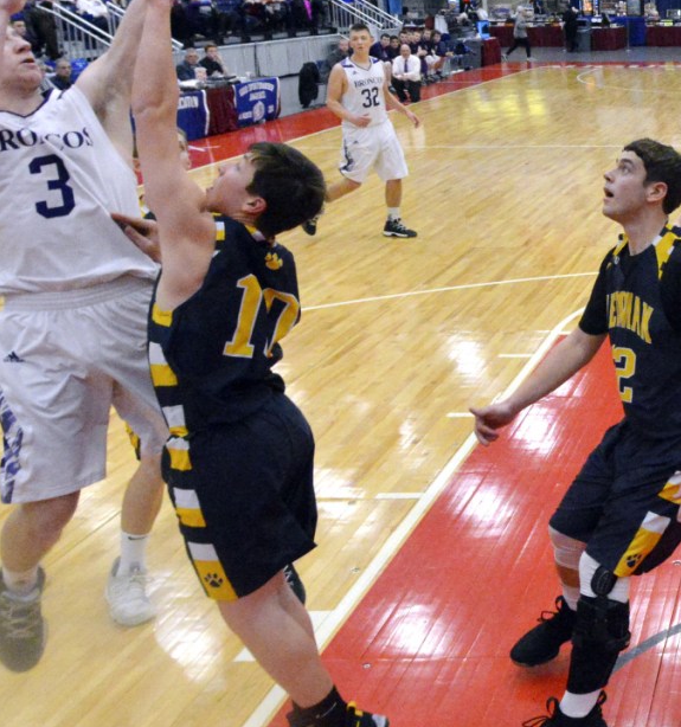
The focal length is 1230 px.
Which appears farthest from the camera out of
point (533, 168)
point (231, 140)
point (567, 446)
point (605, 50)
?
point (605, 50)

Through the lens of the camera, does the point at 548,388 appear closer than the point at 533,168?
Yes

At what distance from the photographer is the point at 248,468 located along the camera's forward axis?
3012 millimetres

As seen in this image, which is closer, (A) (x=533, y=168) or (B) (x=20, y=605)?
(B) (x=20, y=605)

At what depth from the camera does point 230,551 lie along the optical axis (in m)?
3.02

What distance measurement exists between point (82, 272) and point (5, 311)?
29 centimetres

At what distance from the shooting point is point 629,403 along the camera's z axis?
3.43 m

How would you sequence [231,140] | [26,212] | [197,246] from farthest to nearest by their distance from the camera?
[231,140]
[26,212]
[197,246]

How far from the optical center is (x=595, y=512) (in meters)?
3.53

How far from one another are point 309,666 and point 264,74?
863 inches

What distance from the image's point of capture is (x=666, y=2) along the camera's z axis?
3710 cm

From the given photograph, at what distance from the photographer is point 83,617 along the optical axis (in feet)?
14.7

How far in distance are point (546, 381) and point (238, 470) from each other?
1046 mm

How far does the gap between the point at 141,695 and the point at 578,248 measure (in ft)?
23.3

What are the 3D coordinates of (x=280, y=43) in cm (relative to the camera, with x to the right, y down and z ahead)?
(-124, -658, 2500)

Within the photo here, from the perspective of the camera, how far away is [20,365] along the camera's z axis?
3.67 m

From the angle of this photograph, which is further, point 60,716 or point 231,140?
point 231,140

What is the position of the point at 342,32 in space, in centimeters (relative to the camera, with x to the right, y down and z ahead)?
(6, -794, 2916)

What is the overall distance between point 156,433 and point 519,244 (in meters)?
7.04

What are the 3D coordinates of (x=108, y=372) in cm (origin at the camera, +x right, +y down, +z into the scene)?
(-69, 3, 369)

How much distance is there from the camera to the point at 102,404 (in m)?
3.82

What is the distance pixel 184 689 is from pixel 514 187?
1014 centimetres

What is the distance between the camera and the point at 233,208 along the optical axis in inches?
117
